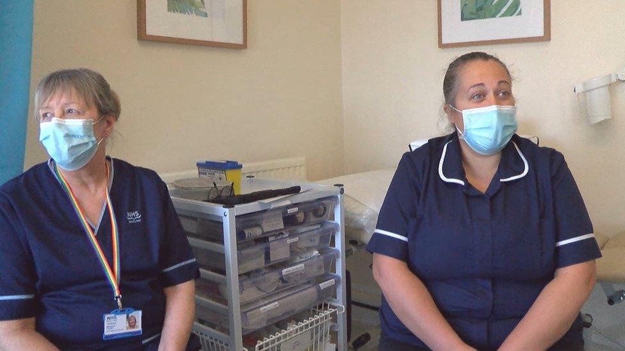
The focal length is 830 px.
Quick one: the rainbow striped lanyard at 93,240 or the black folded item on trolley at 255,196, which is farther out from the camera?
the black folded item on trolley
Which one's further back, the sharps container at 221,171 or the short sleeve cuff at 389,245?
the sharps container
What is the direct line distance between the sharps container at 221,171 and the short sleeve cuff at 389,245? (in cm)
68 cm
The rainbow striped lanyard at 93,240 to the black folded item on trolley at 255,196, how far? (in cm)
52 cm
